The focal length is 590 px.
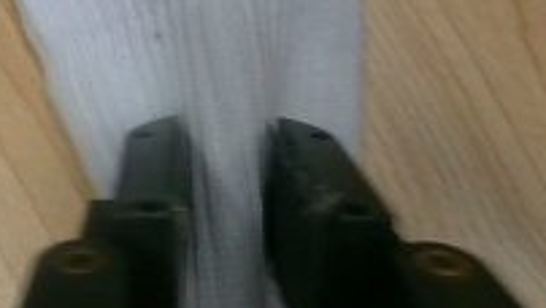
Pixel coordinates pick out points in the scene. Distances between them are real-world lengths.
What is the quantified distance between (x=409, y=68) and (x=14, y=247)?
86 millimetres

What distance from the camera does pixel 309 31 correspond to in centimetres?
10.5

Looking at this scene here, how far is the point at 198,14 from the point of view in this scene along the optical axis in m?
0.098

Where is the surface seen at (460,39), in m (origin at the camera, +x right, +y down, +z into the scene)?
(0.038, -0.024, 0.129)

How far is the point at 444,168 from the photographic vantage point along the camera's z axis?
0.406ft

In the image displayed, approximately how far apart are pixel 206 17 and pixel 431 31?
5.3 cm

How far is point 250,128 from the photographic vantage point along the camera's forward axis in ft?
0.320

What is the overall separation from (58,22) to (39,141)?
25 millimetres

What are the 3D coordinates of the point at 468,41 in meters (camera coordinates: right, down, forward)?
(0.039, -0.023, 0.130)

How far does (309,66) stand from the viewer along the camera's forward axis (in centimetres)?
10.3

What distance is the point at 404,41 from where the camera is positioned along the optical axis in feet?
0.417

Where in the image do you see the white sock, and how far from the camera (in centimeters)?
[204, 77], 9.7 centimeters

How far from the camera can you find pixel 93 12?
0.314 ft

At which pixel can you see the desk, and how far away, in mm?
(541, 25), 133 mm

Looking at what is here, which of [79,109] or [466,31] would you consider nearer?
[79,109]

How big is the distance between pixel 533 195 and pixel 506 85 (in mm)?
23

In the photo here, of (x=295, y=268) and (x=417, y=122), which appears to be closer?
(x=295, y=268)

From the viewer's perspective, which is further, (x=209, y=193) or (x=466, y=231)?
(x=466, y=231)

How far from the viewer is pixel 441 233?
12.1 cm
